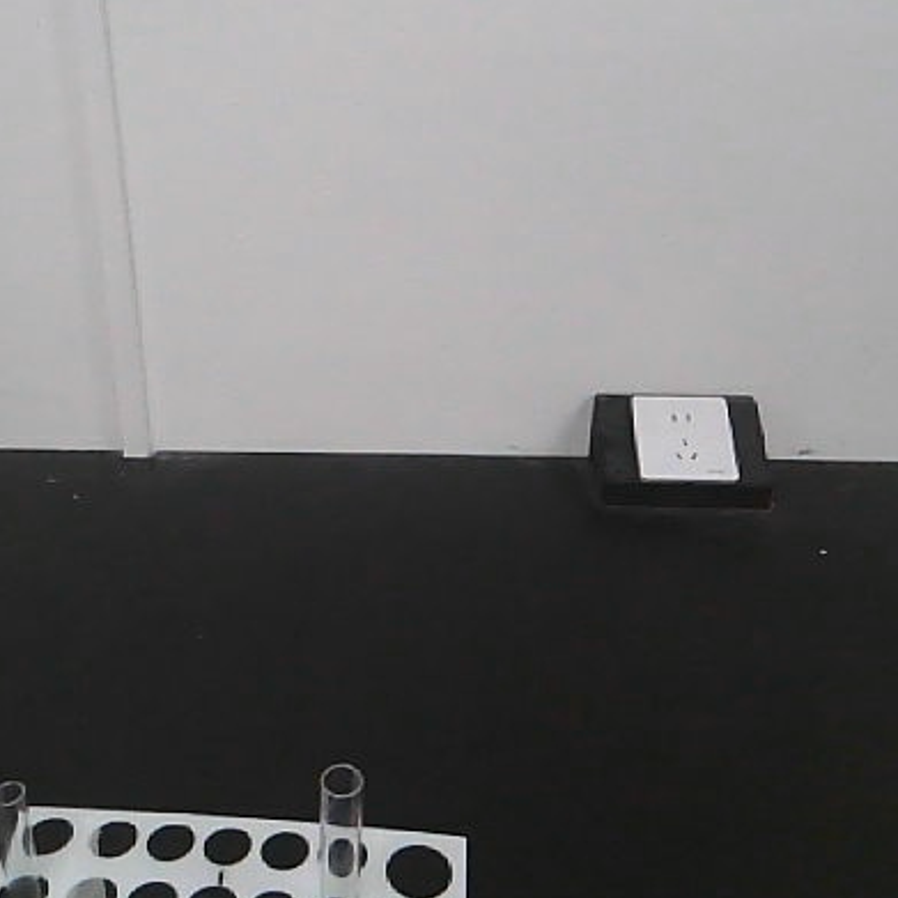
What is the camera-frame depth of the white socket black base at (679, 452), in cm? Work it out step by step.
Edge pixels: (679, 396), (679, 508)
Real span ≈ 10.4 cm
Span in the image = 508 - 396 = 112 px
Focal length ≈ 1130 px
Distance from the camera = focal length * real span / span in the image = 1130 * 10.4 / 112 = 104.9 cm
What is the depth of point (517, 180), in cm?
97.2
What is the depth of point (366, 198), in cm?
98.6
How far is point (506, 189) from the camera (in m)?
0.974
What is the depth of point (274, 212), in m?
0.996
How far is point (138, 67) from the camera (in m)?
0.944
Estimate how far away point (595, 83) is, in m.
0.938
